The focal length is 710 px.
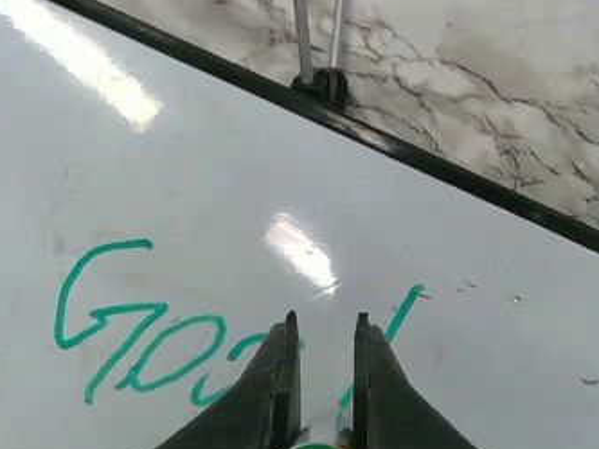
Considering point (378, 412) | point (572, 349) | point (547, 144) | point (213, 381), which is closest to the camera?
point (378, 412)

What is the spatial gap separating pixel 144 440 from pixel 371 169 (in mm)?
104

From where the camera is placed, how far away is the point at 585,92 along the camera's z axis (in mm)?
298

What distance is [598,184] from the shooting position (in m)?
0.288

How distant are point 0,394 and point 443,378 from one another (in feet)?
0.433

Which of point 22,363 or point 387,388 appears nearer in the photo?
point 387,388

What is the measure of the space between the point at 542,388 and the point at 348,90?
0.176 metres

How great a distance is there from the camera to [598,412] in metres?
0.185

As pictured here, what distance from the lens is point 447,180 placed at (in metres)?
0.191

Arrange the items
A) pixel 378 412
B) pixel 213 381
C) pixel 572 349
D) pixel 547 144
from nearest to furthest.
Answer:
pixel 378 412 < pixel 572 349 < pixel 213 381 < pixel 547 144

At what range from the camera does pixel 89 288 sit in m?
0.212

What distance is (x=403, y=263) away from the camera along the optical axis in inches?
7.56

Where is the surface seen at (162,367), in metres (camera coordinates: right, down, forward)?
(-0.039, 0.042, 0.208)

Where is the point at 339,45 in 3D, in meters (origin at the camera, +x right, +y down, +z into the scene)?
(0.018, -0.081, 0.323)

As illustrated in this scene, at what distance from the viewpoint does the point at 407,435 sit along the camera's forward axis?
0.086m

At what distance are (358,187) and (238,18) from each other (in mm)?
181

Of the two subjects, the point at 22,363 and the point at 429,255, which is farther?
the point at 22,363

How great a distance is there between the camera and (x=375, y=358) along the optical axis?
0.387ft

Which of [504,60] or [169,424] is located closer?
[169,424]

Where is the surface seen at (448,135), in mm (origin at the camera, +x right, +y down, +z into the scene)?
(66, -39, 308)

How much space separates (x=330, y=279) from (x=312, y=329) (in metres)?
0.016

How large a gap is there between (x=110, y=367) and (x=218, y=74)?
0.298ft

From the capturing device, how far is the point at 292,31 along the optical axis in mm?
337
